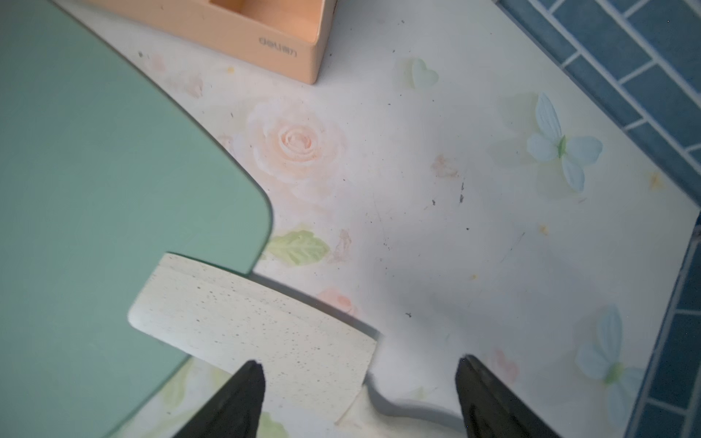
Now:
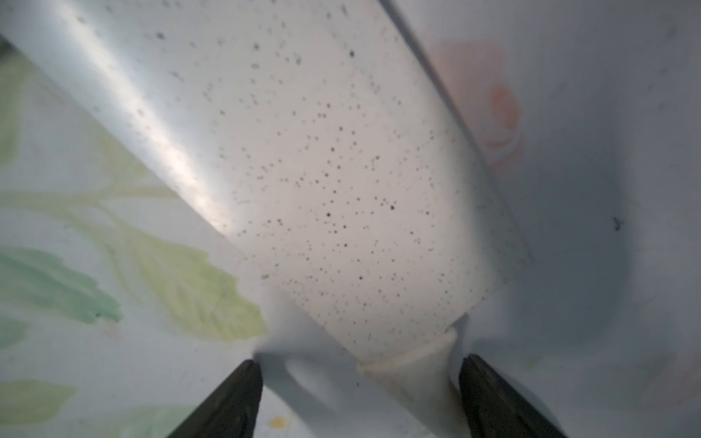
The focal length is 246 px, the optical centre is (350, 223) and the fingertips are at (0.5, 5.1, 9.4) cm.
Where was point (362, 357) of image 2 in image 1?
[335, 418]
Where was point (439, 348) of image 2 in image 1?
[362, 396]
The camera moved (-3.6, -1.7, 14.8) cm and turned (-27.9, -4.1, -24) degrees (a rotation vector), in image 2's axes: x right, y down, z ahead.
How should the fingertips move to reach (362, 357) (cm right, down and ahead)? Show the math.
In image 1: (335, 418)
Lens distortion: small, but non-square pixels can throw off triangulation
Depth ≈ 9.9 cm
Right of the camera ≈ 0.5 cm
Down from the camera ≈ 5.0 cm
From the fingertips = (right, down, depth) - fingertips = (0.5, 5.0, 9.9) - (0.5, 5.1, 9.4) = (0.0, -0.1, 0.5) cm
Between the fingers? yes
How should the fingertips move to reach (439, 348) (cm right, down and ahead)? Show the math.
In image 1: (362, 396)
Lens distortion: small, but non-square pixels can throw off triangulation
Depth ≈ 9.6 cm
Right of the camera ≈ 3.5 cm
Down from the camera ≈ 4.6 cm
From the fingertips = (right, down, depth) - fingertips = (3.5, 4.6, 9.6) - (0.5, 5.1, 9.4) = (3.0, -0.5, 0.2) cm
Between the fingers? maybe
